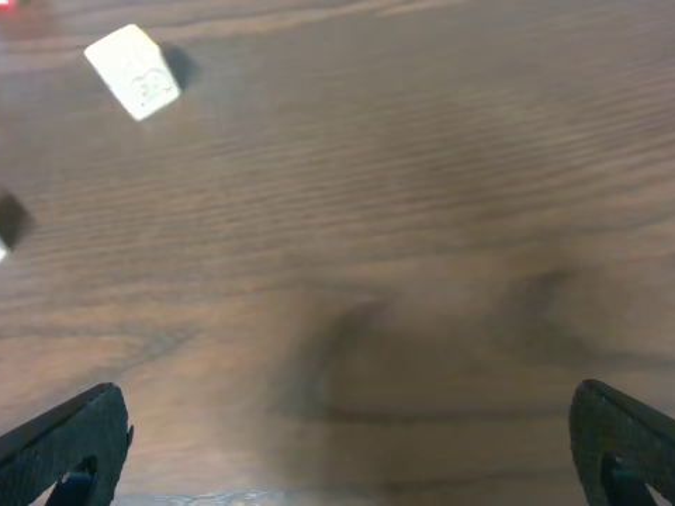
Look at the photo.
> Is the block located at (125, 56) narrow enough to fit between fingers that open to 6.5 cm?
Yes.
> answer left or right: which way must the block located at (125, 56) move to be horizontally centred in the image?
Right.
